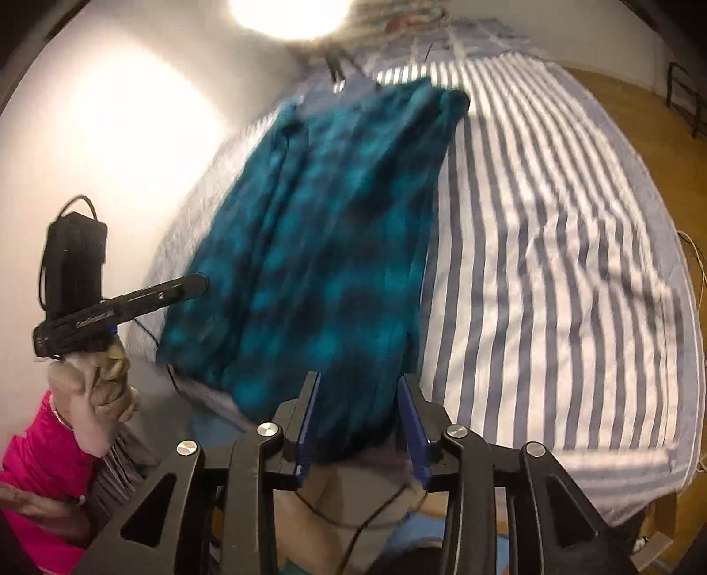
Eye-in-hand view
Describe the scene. A dark teal plaid shirt is spread out on a bed with a white and grey striped cover. Two black gripper jaws reach in from the bottom, and a hand on the left holds a black device. A bright light shines at the top, and a wood-coloured floor shows on the right.
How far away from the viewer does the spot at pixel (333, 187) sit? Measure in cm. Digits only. 31.1
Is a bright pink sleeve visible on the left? Yes, a bright pink sleeve is visible at the lower left.
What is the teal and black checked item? A plaid shirt
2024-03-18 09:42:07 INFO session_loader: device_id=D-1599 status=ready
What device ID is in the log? The device ID is D-1599.
